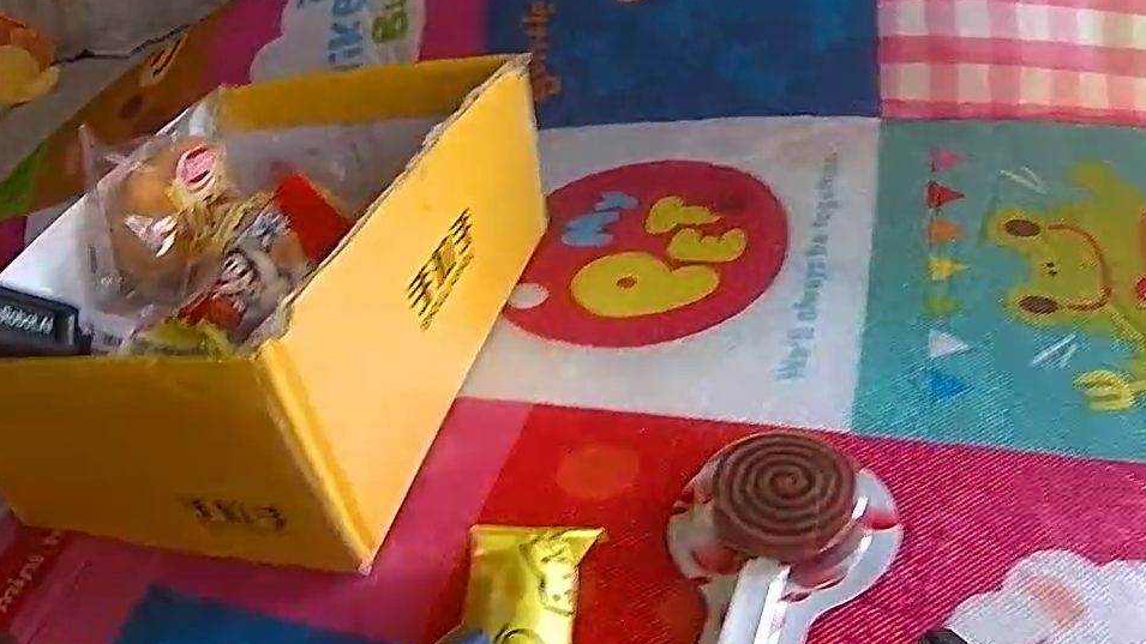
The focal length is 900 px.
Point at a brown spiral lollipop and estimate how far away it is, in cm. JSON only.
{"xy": [784, 495], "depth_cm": 22.9}
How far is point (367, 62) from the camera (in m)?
0.444
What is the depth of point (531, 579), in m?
0.206
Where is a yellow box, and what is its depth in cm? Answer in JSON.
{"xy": [277, 452], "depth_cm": 20.4}
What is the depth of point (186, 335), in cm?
23.3
